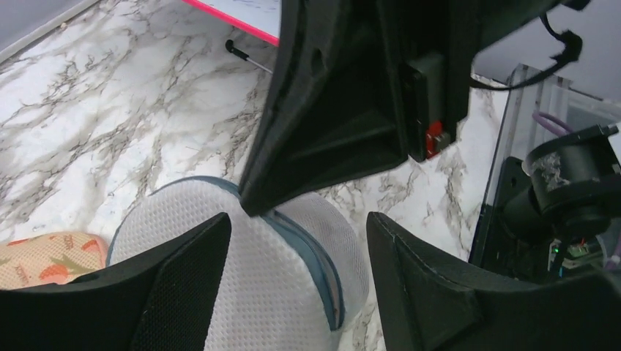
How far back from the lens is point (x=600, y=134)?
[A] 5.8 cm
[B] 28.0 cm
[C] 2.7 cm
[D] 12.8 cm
B
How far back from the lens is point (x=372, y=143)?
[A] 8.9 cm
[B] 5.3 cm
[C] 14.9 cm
C
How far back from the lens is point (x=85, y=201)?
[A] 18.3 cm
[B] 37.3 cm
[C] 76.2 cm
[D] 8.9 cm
B
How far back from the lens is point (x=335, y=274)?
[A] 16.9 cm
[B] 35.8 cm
A
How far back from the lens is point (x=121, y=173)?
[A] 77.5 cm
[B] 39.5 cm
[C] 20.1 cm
B
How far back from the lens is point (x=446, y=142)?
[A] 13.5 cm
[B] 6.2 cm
A
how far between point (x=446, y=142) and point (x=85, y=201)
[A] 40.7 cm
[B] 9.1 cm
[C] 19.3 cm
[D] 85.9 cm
A
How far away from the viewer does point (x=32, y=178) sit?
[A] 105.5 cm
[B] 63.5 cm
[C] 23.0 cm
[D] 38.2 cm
D
